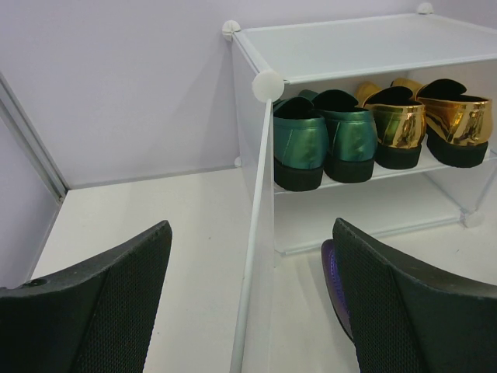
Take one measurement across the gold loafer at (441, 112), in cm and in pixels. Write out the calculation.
Actual size ≈ 14.3 cm
Opposite edges: (440, 161), (443, 79)
Size in the image = √((443 − 440)² + (161 − 79)²) = 82 px
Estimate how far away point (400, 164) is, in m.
0.486
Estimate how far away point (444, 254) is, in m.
0.543
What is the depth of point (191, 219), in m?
0.629
